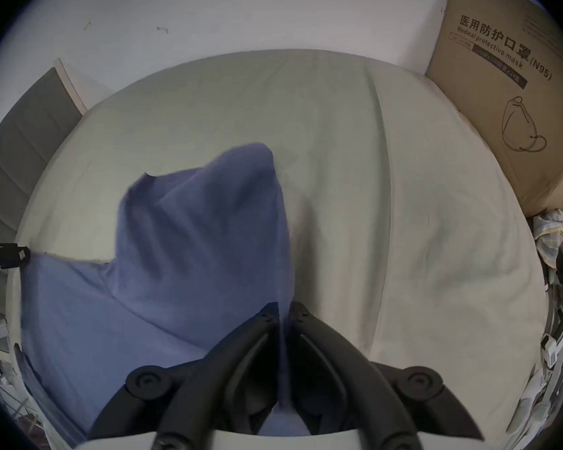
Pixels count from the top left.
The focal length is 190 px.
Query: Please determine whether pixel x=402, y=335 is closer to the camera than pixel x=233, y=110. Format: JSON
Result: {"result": true}
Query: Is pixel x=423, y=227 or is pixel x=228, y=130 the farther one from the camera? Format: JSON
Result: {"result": "pixel x=228, y=130"}
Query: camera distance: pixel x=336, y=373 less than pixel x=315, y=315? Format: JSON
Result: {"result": true}
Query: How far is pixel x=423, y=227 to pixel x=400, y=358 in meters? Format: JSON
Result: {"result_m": 0.123}
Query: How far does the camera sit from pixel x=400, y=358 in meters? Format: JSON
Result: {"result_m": 0.106}
